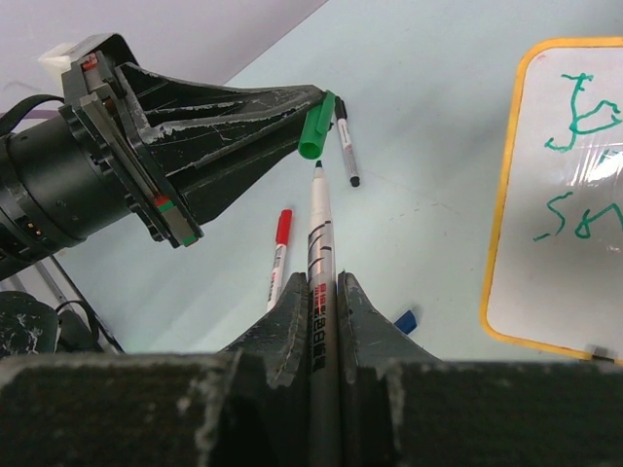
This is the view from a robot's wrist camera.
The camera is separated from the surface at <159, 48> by 22.9 inches.
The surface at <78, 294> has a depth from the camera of 18.2 inches.
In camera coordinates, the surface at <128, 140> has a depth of 6.8 inches.
